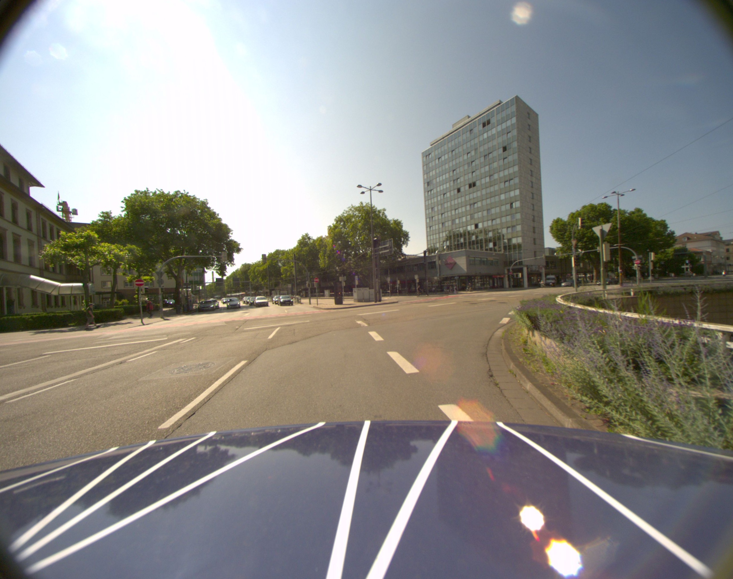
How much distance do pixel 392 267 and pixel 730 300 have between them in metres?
48.2

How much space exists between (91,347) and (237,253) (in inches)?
1709

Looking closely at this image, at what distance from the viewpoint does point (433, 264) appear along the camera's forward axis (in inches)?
2567

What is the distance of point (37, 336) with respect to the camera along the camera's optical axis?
52.2ft

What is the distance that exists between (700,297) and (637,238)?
70813 millimetres

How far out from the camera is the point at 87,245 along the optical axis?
2187 centimetres

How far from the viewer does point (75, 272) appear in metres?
39.6

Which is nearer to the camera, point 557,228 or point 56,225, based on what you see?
point 56,225

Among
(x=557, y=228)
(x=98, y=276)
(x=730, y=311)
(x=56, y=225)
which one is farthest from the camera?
(x=557, y=228)

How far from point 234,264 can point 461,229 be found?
57.3 meters

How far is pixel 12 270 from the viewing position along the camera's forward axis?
23.6 metres

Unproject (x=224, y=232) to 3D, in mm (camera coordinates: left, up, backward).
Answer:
(23673, 9926, -42532)

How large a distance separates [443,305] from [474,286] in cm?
4559

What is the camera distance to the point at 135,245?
33.1 m

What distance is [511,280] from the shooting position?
71.7 metres

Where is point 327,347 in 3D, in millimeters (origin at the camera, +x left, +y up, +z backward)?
(1185, -1630, -7592)

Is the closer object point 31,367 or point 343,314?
point 31,367

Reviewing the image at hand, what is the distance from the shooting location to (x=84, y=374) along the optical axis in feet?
20.0

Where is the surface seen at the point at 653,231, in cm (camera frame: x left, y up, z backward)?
(-7869, 1680, -7083)

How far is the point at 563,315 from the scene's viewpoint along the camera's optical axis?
5228 mm

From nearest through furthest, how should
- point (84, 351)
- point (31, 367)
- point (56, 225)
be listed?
point (31, 367), point (84, 351), point (56, 225)

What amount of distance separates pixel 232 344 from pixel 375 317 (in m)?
7.45

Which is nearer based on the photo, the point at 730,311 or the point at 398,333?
the point at 398,333
